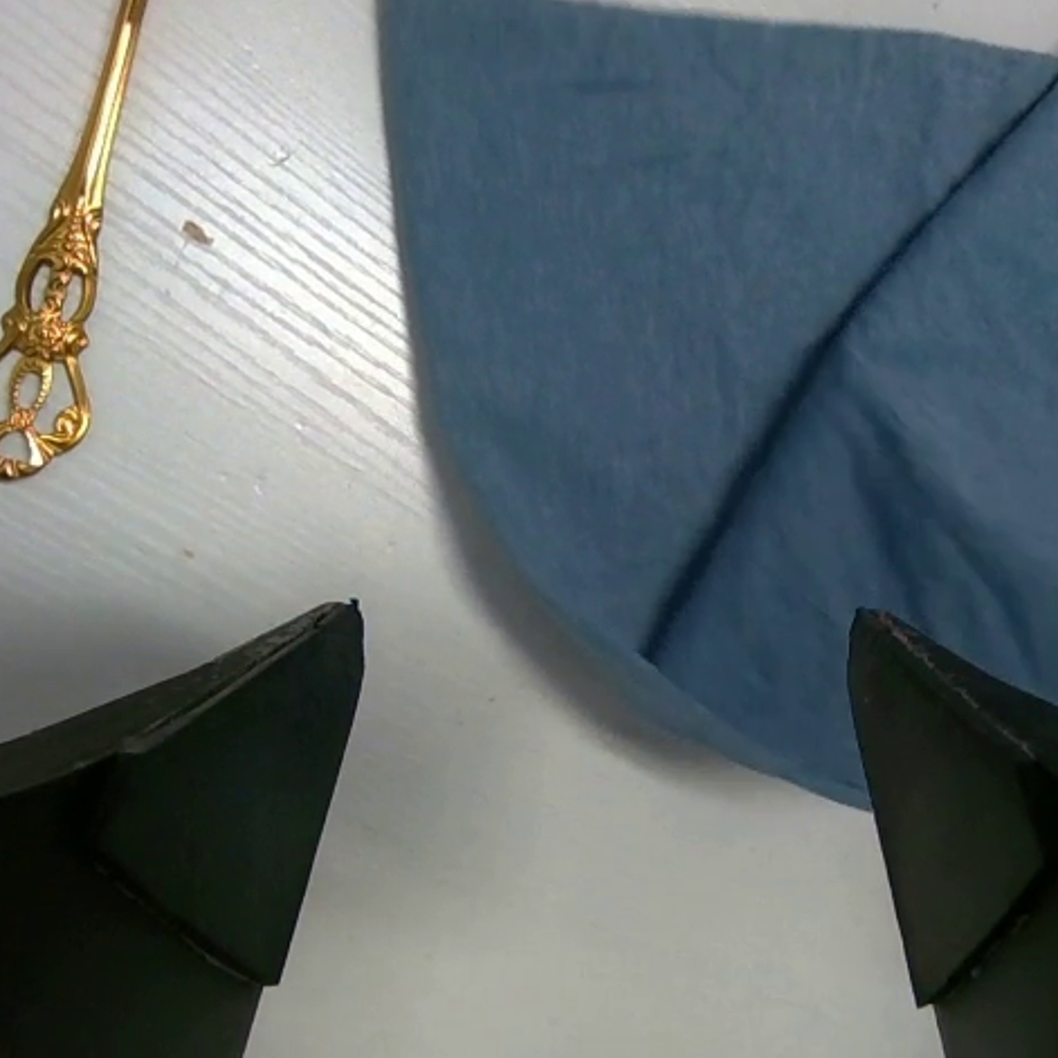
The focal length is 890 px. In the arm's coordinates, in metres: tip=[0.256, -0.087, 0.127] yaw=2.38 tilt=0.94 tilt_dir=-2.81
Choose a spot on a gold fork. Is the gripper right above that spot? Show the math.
Gold fork: pixel (43, 333)
Spot straight below the gripper: (399, 558)
Gap right in the image ≈ -0.081 m
Gap up in the image ≈ 0.056 m
Image right, in the arm's axes = (cos(yaw), sin(yaw)) = (cos(2.38), sin(2.38)) = (-0.724, 0.690)
Image up, in the arm's axes = (-sin(yaw), cos(yaw)) = (-0.690, -0.724)
Move = gap right × image right + gap up × image up = -0.081 × (-0.724, 0.690) + 0.056 × (-0.690, -0.724) = (0.020, -0.096) m
Target = tip + move = (0.256, -0.087) + (0.020, -0.096) = (0.276, -0.183) m
Distance to move = √(0.020² + (-0.096)²) = 0.098 m
Lined up (within 0.02 m)? 0.098 ≥ 0.02, so no
